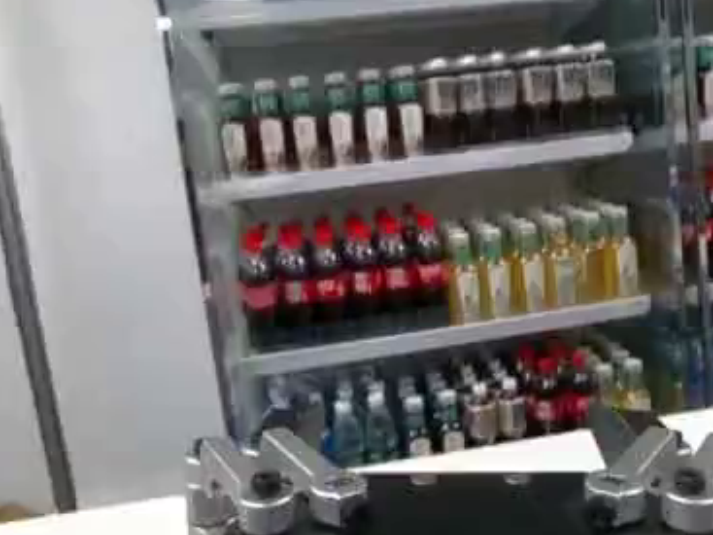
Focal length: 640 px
### Do you think point (x=513, y=16) or point (x=49, y=201) is closer to the camera?
point (x=513, y=16)

### Do you think point (x=675, y=4) or point (x=381, y=67) is closer to the camera?
point (x=675, y=4)

### Do you think point (x=418, y=230) or point (x=92, y=372) is closer to the camera?
point (x=418, y=230)

### depth from camera for point (x=515, y=306)
In metres, please. Number only.
1.38

